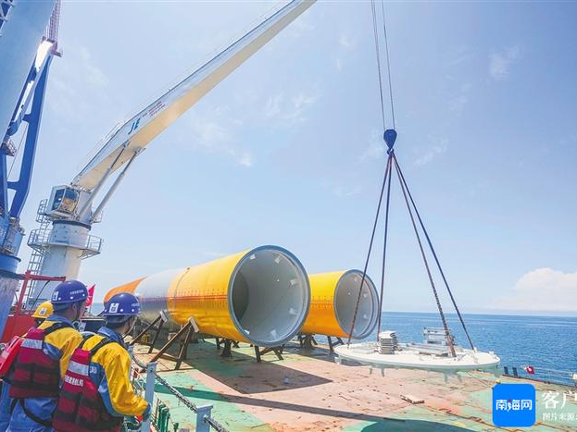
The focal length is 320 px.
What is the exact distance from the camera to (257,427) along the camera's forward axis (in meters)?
6.76

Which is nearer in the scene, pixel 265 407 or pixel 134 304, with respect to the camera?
pixel 134 304

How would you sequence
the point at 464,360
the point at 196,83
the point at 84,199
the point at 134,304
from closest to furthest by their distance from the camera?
the point at 134,304
the point at 464,360
the point at 196,83
the point at 84,199

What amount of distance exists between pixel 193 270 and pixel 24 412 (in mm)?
10426

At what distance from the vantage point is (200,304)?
1141 centimetres

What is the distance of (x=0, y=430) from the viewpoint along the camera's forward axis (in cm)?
394

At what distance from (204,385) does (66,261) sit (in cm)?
1618

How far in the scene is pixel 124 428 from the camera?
5.72 meters

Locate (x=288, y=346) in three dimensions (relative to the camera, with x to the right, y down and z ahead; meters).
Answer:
(0.01, 7.31, 18.00)

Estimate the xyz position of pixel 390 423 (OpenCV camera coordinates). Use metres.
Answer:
(2.28, 4.64, 7.16)

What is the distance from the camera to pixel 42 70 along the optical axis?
2417 centimetres

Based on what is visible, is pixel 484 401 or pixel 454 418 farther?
pixel 484 401

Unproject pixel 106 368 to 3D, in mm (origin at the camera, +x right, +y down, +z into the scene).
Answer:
(-1763, 1487, 3152)

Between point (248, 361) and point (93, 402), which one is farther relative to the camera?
point (248, 361)

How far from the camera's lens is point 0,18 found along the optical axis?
15.5ft

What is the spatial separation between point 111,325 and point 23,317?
10.1 m

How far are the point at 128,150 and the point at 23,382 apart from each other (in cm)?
1799

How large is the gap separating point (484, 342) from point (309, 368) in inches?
3012

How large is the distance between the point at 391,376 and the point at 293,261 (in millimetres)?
5392

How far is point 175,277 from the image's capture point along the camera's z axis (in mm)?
15157

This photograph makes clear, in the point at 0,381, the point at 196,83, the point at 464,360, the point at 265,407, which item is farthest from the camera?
the point at 196,83

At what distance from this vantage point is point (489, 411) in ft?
26.1

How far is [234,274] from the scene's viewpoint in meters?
10.1
